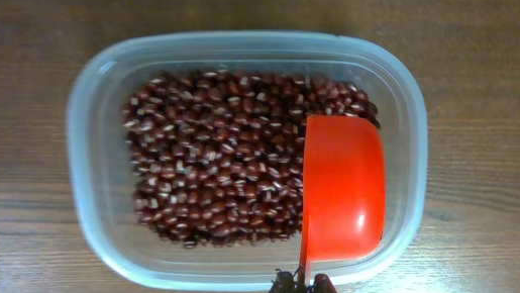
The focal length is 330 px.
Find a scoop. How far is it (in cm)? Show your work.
Position in the image: (343, 214)
Edge pixels: (341, 259), (346, 117)
Apparent span = sqrt((346 - 341)^2 + (259 - 117)^2) = 142 px
True span: about 5.5 cm
Depth = focal length * true span / apparent span = 330 * 5.5 / 142 = 12.8 cm
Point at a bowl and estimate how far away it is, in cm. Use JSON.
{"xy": [154, 263], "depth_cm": 16.0}
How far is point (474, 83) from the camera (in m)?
0.224
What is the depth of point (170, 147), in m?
0.166
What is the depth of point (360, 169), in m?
0.121
